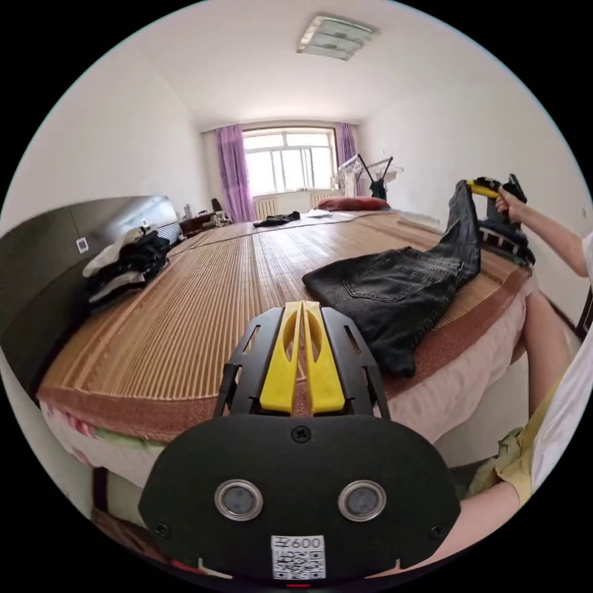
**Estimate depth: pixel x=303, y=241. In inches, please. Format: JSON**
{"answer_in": 42.0}

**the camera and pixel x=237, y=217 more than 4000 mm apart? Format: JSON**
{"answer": true}

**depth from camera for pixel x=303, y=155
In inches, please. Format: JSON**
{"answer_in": 189.0}

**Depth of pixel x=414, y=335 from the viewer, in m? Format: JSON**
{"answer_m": 0.299}

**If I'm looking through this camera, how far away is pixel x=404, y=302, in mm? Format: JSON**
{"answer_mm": 355}

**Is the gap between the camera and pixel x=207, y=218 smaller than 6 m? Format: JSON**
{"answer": true}

